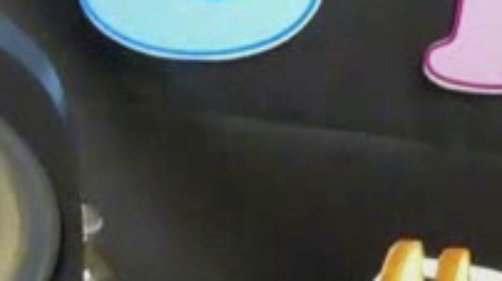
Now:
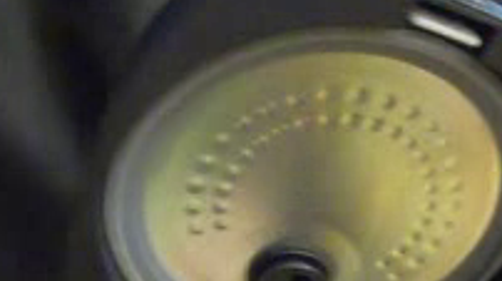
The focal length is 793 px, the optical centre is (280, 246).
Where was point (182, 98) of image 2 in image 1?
out of view
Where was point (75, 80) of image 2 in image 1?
out of view
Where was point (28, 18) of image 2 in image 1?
out of view
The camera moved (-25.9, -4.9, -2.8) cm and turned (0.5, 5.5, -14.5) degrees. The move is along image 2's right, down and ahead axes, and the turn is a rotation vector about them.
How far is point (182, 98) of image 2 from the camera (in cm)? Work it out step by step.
Same point in image 1: out of view, so can't triangulate
Depth ≈ 31.8 cm
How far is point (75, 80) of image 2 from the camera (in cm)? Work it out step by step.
Same point in image 1: out of view, so can't triangulate
Depth ≈ 88.0 cm
